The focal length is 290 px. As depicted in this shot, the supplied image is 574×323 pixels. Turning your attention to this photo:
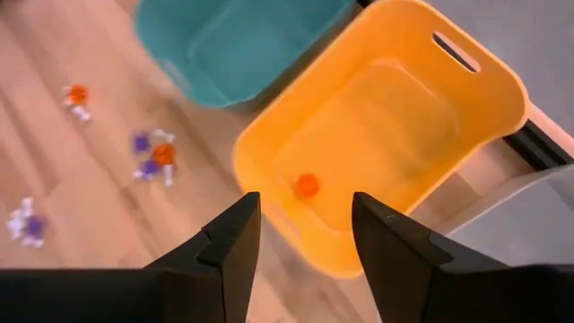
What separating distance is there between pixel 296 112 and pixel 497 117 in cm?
16.3

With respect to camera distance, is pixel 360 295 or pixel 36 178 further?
pixel 36 178

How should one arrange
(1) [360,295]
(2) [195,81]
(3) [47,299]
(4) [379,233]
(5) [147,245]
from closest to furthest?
(3) [47,299] < (4) [379,233] < (1) [360,295] < (2) [195,81] < (5) [147,245]

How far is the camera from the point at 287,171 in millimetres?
304

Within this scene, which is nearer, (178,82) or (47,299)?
(47,299)

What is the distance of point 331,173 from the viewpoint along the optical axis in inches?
11.69

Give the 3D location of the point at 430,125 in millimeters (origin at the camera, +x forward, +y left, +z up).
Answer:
(283, -142, 33)

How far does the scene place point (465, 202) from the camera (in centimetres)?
27.4

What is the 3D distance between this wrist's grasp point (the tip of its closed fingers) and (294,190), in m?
0.191

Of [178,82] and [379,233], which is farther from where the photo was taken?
[178,82]

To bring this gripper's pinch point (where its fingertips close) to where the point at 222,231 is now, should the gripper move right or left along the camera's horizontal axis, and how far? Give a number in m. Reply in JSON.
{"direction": "left", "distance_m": 0.026}

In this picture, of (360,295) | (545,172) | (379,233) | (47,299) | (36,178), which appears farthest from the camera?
(36,178)

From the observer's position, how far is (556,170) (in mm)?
217

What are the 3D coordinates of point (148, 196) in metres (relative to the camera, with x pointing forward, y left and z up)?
(0.340, 0.160, -0.044)

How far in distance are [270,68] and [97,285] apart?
31.2cm

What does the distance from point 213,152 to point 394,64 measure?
0.703 feet

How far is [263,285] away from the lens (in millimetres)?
304

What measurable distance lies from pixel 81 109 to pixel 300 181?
29.9 cm

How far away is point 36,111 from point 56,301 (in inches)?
18.56

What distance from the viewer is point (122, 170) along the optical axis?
0.349 metres

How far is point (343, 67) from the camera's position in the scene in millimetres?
270

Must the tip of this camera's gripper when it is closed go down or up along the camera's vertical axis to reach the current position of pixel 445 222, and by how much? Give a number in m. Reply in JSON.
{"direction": "down", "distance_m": 0.039}

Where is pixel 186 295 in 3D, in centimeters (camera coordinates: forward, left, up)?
(4.1, 1.4, -1.9)

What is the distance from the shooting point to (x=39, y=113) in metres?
0.382

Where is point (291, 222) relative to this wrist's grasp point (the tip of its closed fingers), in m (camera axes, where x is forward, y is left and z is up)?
(0.137, 0.004, -0.034)

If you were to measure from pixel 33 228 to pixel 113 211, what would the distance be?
0.118 meters

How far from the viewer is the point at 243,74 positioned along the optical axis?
32.8cm
